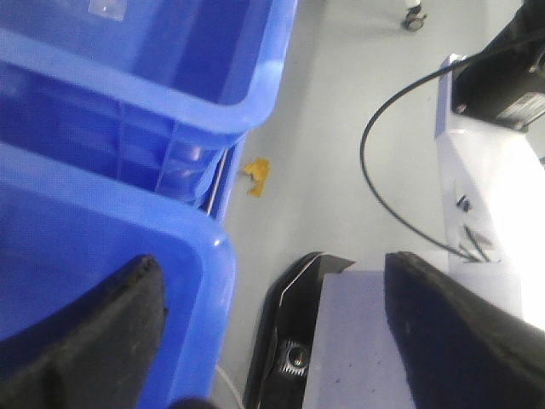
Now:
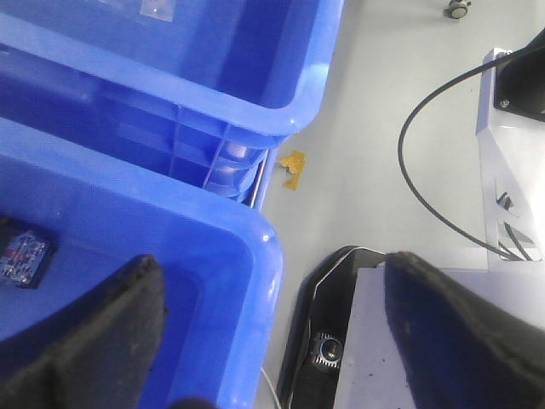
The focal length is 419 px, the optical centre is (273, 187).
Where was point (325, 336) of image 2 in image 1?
[292, 343]
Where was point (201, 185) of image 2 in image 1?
[153, 189]
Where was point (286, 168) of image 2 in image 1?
[250, 175]
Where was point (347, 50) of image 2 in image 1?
[310, 58]
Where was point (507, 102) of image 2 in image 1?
[464, 107]
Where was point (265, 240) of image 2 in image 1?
[216, 245]
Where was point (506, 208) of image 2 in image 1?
[465, 211]
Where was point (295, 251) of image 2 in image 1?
[260, 259]
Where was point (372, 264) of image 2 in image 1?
[337, 270]
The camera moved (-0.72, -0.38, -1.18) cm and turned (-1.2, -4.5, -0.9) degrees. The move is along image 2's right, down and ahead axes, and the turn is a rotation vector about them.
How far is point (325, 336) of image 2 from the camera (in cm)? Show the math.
In image 1: (292, 343)
Lens distortion: small
Corrected for the turn = (292, 343) rotated by (1.2, 4.5, 0.9) degrees = (323, 335)
Parallax in x = 323 − 325 = -2 px, too small to triangulate
Depth ≈ 91.5 cm
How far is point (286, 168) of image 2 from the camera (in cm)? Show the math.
In image 1: (250, 175)
Lens distortion: small
Corrected for the turn = (250, 175) rotated by (1.2, 4.5, 0.9) degrees = (283, 166)
Parallax in x = 283 − 286 = -3 px, too small to triangulate
Depth ≈ 115.1 cm
